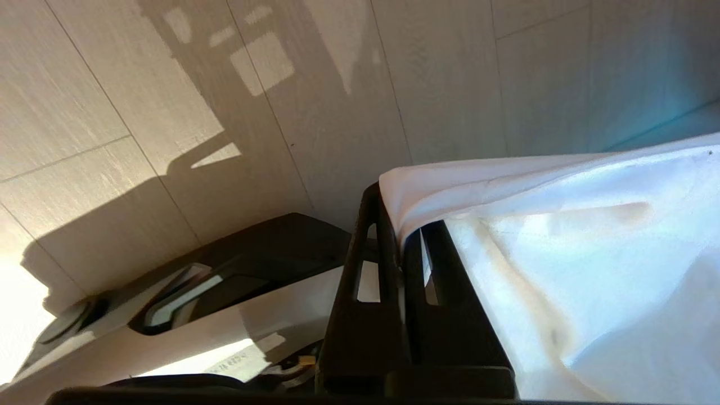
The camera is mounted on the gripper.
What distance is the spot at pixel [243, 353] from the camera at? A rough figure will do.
44 cm.
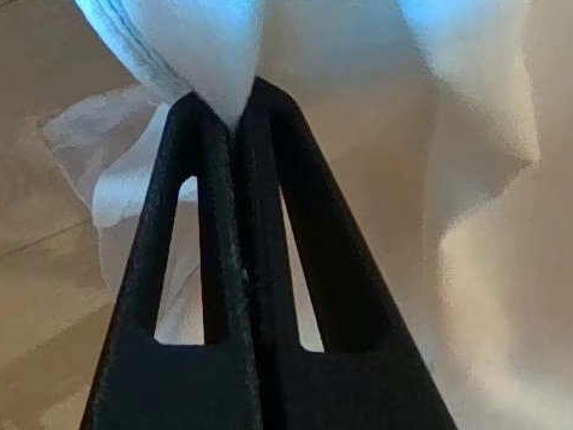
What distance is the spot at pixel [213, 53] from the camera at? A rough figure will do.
12 cm.
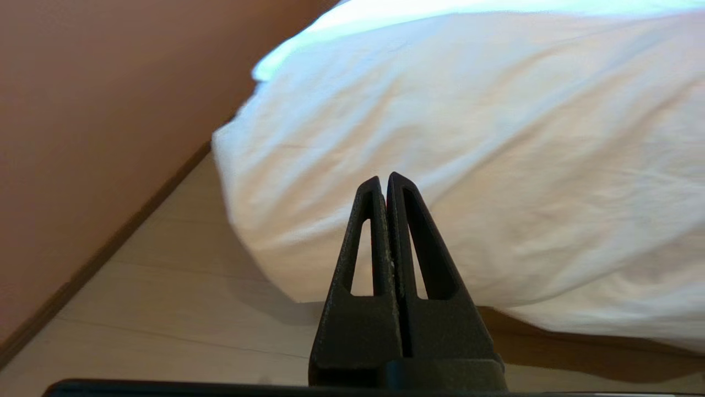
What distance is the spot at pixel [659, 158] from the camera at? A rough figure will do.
41 cm.
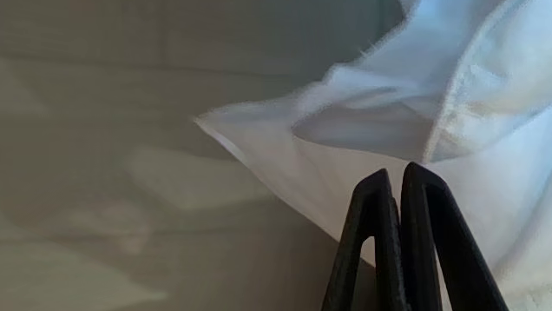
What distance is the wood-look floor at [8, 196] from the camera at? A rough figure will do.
68 cm.
